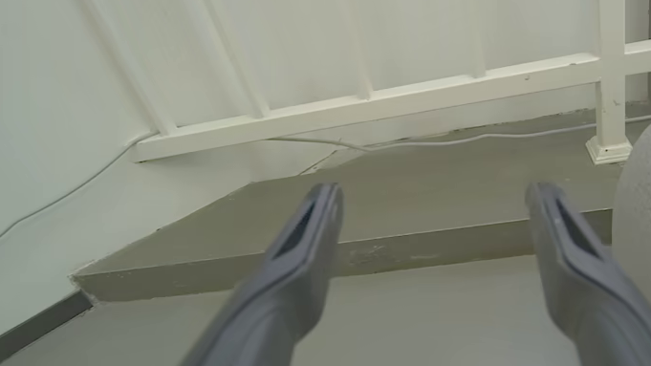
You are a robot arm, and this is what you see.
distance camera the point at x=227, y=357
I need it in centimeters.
Maybe 7 centimeters.
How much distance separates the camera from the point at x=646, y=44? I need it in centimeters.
61 centimeters or so.
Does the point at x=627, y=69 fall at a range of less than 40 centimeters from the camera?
Nope.
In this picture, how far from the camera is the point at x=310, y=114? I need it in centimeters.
Roughly 81 centimeters from the viewpoint.
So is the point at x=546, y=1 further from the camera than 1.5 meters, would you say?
Nope.
